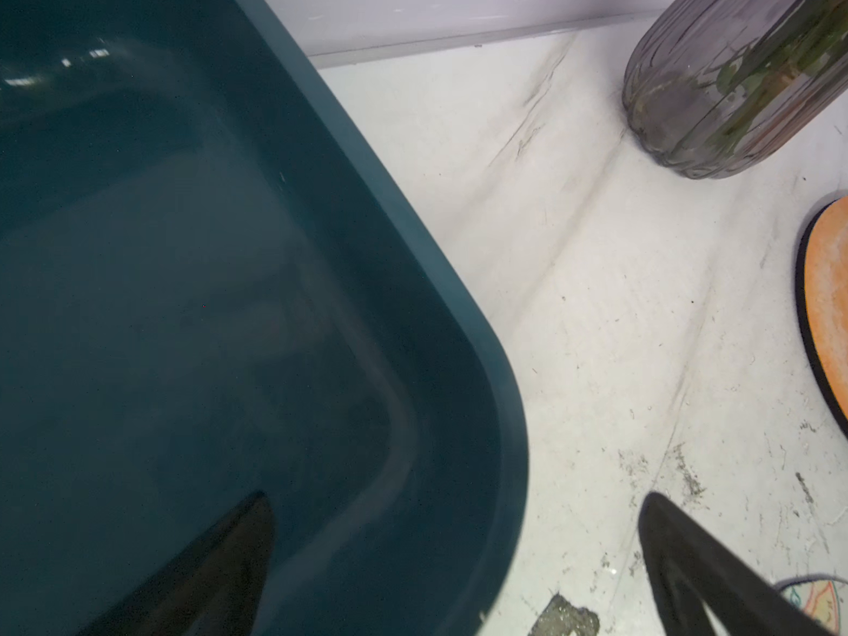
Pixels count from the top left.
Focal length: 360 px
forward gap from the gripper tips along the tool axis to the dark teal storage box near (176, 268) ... 0.071 meters
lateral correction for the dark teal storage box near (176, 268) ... Left
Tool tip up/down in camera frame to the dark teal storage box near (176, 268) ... Up
